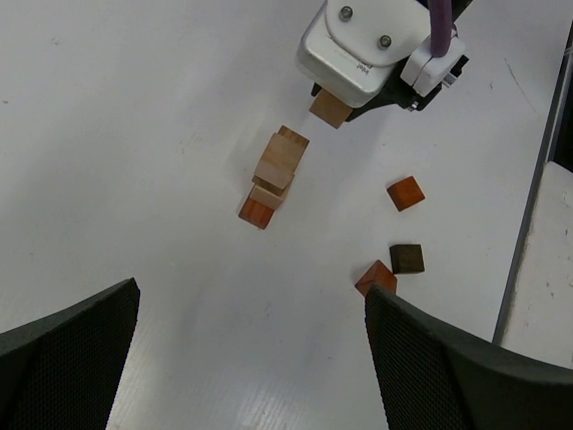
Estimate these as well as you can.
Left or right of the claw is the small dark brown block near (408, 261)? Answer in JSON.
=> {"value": "right"}
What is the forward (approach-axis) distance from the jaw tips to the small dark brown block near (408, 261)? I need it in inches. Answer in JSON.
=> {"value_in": 6.5}
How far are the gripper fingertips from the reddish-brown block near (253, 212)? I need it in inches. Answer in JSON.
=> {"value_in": 9.4}
